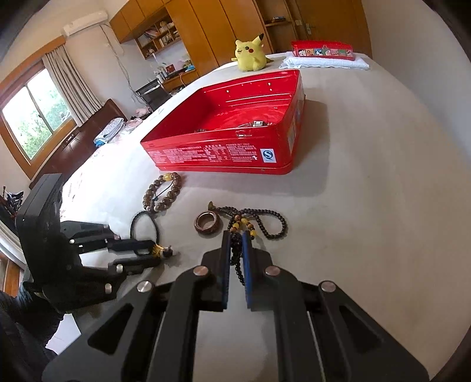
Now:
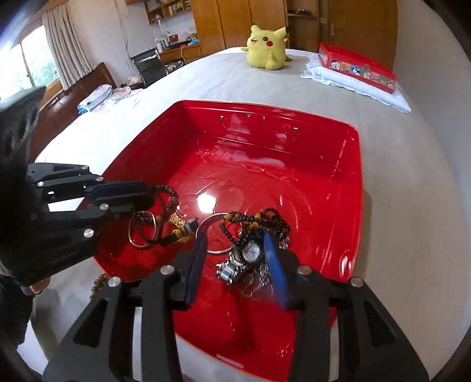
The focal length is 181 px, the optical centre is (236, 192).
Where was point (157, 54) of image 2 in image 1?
[159, 84]
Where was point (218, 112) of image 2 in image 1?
[224, 89]
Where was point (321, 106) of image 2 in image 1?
hidden
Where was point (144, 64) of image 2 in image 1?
[148, 96]
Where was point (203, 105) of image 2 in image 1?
[215, 87]
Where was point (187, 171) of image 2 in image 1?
[212, 123]
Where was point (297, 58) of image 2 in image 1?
[277, 59]
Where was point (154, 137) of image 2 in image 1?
[188, 108]
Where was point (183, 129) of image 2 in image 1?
[205, 105]
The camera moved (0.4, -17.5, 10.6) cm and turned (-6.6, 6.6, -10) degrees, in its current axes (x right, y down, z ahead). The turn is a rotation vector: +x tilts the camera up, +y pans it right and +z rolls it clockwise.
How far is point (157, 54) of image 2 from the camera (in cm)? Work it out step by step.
Same point in image 1: (159, 84)
Lens distortion: too large to triangulate
Depth by eye ≈ 150.9 cm
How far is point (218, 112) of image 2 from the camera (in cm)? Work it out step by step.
Same point in image 1: (224, 89)
Lens distortion: too large to triangulate
Depth by eye ≈ 23.0 cm
